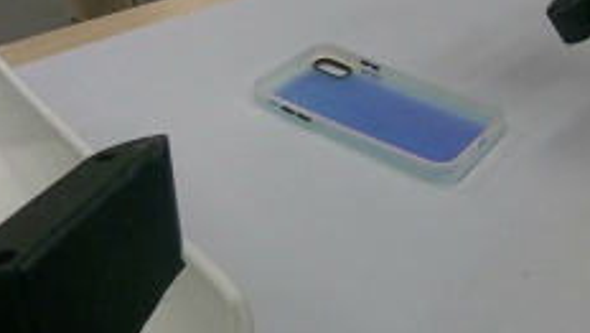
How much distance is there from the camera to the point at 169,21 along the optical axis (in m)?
0.470

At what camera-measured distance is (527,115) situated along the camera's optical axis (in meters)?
0.325

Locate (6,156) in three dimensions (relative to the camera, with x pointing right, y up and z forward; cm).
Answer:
(-14.4, 0.6, 30.6)

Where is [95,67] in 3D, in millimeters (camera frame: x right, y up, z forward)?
(-137, 70, 407)

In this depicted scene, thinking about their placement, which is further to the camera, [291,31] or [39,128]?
[291,31]

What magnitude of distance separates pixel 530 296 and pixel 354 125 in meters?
0.146

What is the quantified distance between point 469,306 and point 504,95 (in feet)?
0.583

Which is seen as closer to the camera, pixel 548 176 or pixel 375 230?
pixel 375 230

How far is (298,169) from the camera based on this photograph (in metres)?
0.299

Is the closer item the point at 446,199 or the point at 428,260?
the point at 428,260

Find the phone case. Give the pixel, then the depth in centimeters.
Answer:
[382,110], 34.0 centimeters

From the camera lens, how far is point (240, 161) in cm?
30.8

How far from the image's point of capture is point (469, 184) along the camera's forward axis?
0.280 meters

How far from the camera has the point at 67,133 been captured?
16.3 centimetres

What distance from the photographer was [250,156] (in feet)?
1.019

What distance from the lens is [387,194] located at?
27.8 cm

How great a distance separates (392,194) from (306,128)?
7.8cm

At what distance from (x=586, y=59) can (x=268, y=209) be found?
270mm
